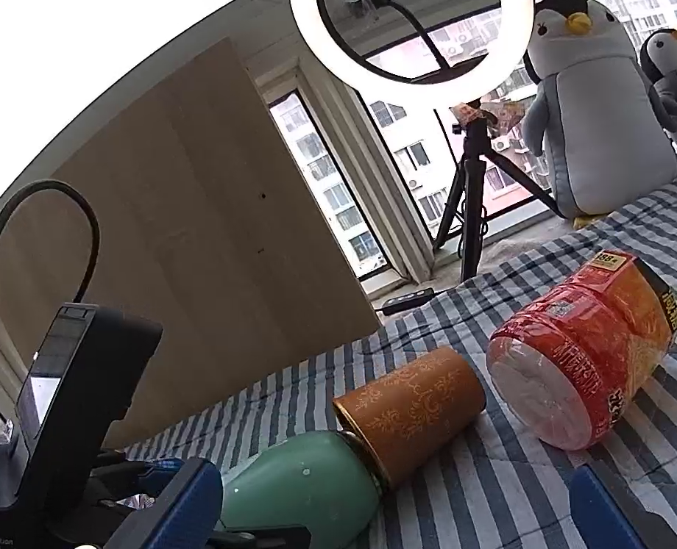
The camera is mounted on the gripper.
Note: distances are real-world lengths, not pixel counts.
<question>How far is it from the spot at pixel (637, 538) over to the spot at pixel (117, 212)?</question>
<answer>62.2 centimetres</answer>
<question>Say the depth of the spot at pixel (619, 412).</question>
<answer>19.6 centimetres</answer>
<question>What's the depth to the spot at pixel (46, 204)?</question>
<answer>56.5 centimetres</answer>
<question>So how far away from us is the spot at pixel (422, 309) in this picture?</question>
<answer>49.3 centimetres</answer>
